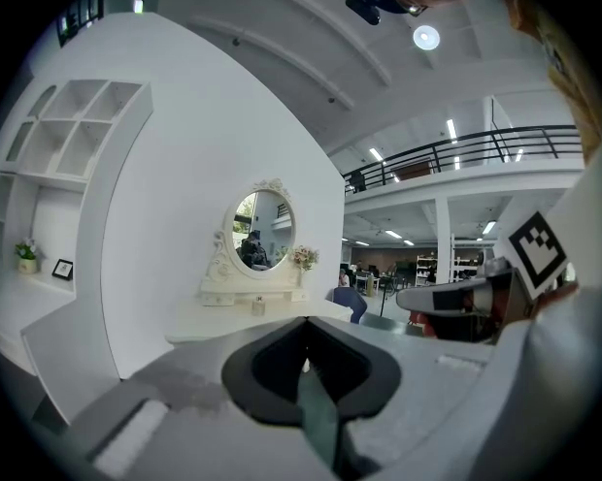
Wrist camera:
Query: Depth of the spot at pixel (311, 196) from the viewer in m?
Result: 1.24 m
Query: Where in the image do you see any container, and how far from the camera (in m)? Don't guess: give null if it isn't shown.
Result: (259, 305), 0.66 m
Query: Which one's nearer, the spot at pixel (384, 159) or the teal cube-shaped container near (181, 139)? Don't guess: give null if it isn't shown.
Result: null
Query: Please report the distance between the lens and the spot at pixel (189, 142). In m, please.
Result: 0.68 m
